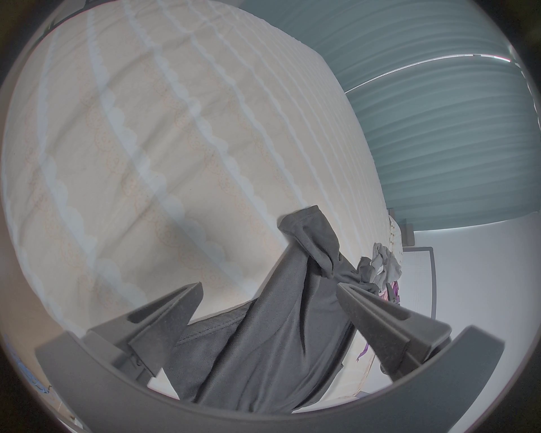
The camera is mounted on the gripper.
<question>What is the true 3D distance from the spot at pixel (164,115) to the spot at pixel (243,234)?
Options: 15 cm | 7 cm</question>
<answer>15 cm</answer>
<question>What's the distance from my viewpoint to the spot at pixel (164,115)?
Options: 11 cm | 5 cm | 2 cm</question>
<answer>11 cm</answer>
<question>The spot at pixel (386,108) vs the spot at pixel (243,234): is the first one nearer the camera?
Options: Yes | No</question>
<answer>No</answer>
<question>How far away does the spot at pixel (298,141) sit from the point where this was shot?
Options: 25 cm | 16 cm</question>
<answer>25 cm</answer>
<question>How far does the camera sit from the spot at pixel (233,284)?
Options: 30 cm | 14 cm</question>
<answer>14 cm</answer>
